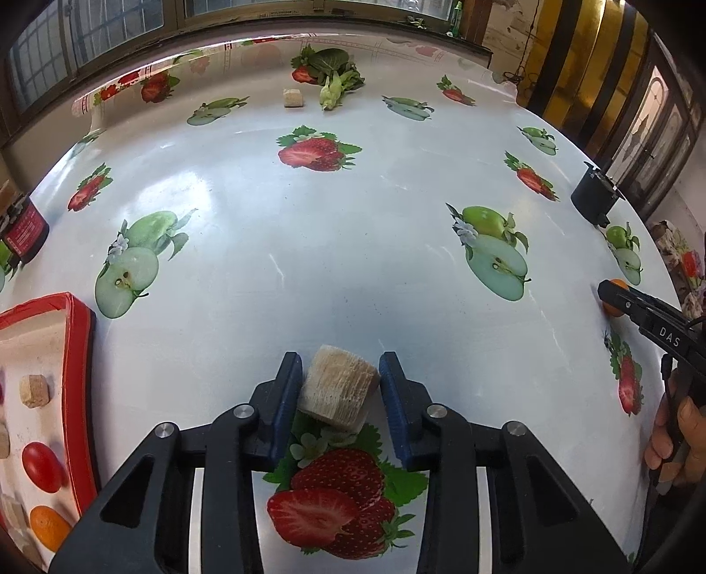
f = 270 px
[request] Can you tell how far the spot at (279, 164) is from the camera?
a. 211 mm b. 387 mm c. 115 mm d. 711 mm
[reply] a
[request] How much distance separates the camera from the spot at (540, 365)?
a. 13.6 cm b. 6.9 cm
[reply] a
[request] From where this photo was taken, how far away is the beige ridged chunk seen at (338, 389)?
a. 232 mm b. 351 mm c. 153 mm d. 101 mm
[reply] d
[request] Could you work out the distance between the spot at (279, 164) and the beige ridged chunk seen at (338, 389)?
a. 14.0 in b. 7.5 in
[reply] b
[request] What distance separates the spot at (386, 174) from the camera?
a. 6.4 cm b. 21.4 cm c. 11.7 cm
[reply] b
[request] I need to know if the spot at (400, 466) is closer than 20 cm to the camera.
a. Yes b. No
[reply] a
